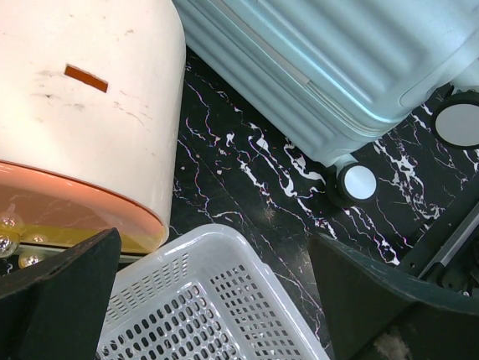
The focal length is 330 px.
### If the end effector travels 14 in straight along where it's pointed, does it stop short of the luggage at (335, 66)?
No.

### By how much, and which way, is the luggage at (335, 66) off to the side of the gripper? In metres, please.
Right by 0.12 m.

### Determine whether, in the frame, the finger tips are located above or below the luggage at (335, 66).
Below.

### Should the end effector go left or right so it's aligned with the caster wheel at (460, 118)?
Right.

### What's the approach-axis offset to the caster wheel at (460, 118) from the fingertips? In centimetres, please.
16 cm.

